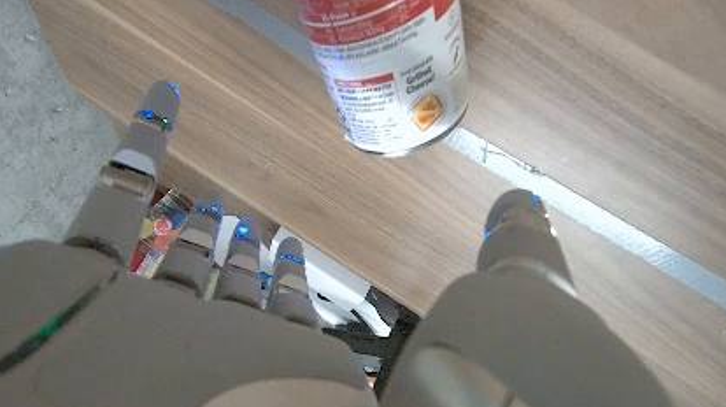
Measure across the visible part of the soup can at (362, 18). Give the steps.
Actual span ≈ 6.2 cm
Edges: (305, 26), (460, 7)
Apparent span = √((460 - 305)² + (26 - 7)²) = 156 px
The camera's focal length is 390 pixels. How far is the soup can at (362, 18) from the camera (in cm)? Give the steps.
Distance from the camera = focal length × actual span / apparent span = 390 × 6.2 / 156 = 15.5 cm
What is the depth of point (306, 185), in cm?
37.7
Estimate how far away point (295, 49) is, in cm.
25.9
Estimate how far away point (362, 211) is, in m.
0.361
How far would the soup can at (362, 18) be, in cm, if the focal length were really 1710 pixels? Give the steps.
Distance from the camera = focal length × actual span / apparent span = 1710 × 6.2 / 156 = 68.0 cm
